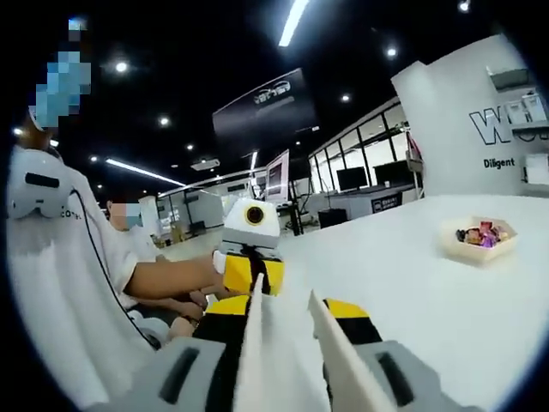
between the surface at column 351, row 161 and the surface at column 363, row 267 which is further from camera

the surface at column 351, row 161

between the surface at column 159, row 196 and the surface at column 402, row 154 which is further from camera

the surface at column 159, row 196

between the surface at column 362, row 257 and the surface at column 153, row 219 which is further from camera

the surface at column 153, row 219

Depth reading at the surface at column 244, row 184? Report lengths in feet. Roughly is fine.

19 ft

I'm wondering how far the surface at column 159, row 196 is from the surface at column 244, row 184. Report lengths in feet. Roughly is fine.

10 ft

